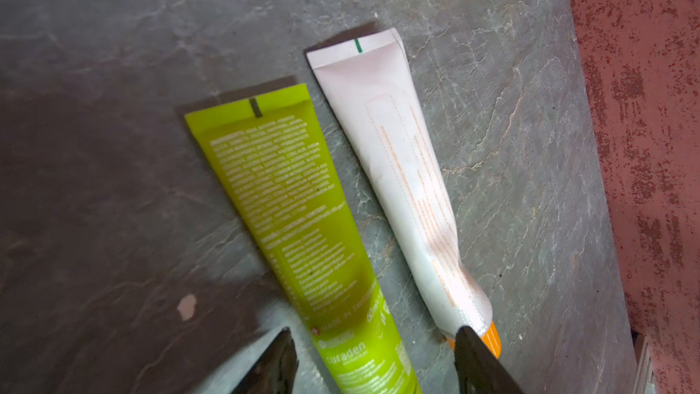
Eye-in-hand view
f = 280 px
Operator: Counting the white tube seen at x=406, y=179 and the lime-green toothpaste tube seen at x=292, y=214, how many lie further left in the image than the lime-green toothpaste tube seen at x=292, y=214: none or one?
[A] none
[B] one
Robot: [A]
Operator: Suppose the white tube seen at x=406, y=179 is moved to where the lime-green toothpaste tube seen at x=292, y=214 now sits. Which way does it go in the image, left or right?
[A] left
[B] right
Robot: [A]
